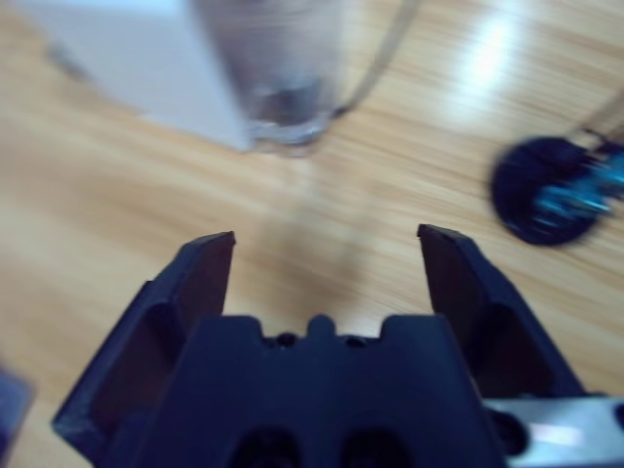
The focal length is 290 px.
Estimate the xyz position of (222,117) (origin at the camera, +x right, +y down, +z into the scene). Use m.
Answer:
(-0.080, -0.108, 0.239)

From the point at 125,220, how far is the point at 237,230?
11.2 cm

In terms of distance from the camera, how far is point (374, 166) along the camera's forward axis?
0.28 meters

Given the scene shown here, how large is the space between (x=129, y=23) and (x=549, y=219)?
1.109 feet

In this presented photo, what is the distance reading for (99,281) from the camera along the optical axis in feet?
0.88

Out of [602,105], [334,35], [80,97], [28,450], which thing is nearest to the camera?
[334,35]

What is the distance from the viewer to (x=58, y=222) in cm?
28.3

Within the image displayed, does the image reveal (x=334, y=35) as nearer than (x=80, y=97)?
Yes

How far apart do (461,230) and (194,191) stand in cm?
25.7

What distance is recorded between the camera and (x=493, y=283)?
7.8cm

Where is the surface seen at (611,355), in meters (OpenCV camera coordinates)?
(0.248, 0.092, 0.237)

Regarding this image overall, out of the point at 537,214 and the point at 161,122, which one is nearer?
the point at 537,214

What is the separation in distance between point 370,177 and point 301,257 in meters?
0.10

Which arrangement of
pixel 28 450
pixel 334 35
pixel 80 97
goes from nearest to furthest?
pixel 334 35 → pixel 28 450 → pixel 80 97

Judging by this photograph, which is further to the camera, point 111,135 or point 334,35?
point 111,135

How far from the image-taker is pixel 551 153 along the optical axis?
266mm

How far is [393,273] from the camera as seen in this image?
0.851 feet

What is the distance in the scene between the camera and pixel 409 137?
0.939 feet

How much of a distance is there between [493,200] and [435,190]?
0.05 meters

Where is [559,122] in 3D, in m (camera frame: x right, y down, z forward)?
(0.237, -0.124, 0.282)

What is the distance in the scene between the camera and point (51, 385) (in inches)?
9.85

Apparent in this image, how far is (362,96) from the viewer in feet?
0.98

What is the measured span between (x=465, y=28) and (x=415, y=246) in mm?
250
